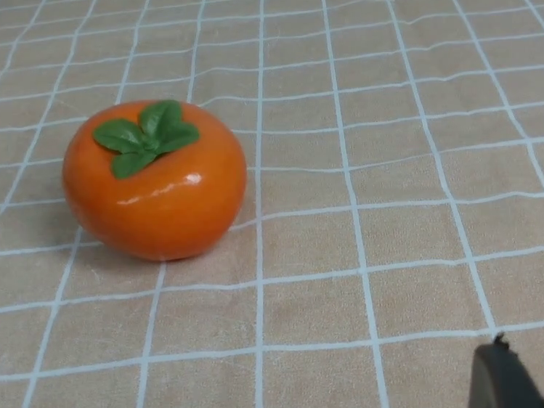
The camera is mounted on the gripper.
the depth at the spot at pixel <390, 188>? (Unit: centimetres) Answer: 34 cm
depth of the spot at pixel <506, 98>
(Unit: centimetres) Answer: 38 cm
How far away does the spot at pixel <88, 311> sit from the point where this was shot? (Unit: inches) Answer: 12 in
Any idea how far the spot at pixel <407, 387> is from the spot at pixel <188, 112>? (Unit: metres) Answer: 0.16 m
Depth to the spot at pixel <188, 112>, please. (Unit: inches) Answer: 12 in
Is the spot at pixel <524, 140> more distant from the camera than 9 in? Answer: yep
